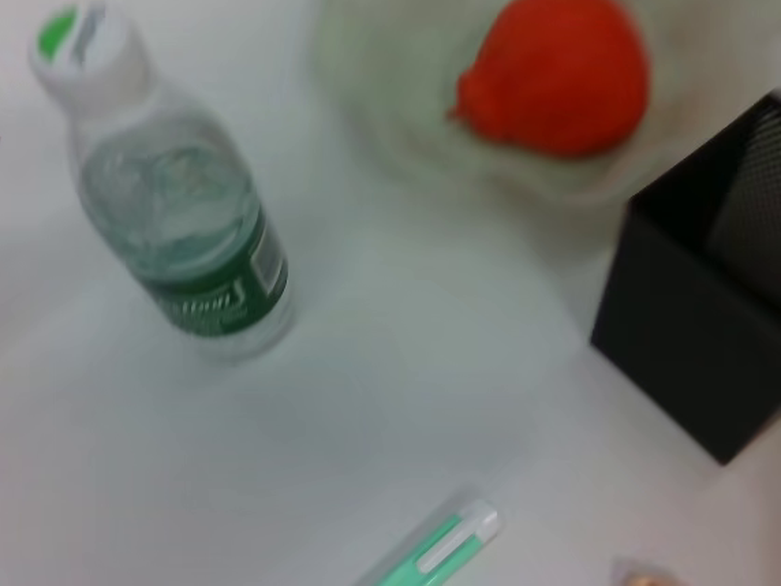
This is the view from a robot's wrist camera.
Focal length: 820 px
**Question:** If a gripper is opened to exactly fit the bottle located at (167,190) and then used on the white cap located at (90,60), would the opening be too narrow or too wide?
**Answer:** Too wide.

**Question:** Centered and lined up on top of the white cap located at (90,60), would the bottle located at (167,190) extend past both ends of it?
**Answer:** Yes.

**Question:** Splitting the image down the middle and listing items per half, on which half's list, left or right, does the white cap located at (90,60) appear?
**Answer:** Left.

